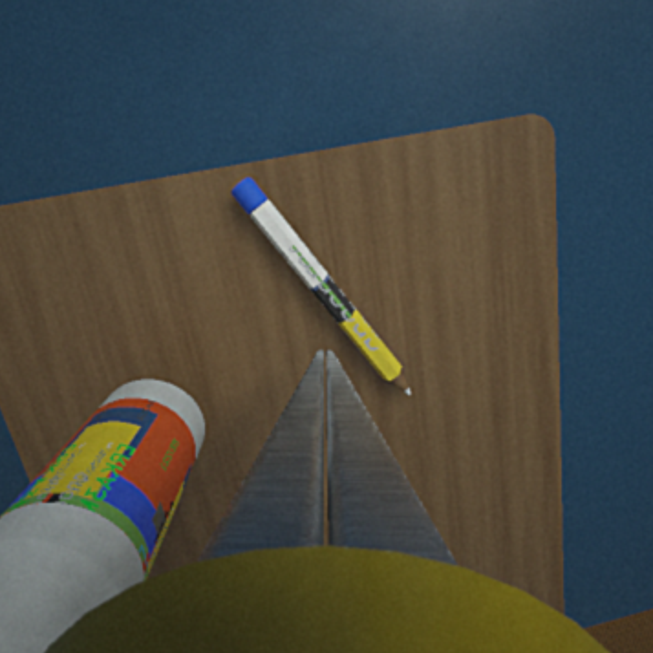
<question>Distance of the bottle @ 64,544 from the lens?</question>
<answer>About 121 mm.</answer>
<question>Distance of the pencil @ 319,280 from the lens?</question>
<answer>About 162 mm.</answer>
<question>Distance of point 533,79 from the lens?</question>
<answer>About 140 mm.</answer>
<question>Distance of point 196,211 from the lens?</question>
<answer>About 156 mm.</answer>
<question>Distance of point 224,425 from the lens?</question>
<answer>About 205 mm.</answer>
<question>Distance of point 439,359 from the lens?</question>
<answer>About 192 mm.</answer>
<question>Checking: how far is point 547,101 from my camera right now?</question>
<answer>About 144 mm.</answer>
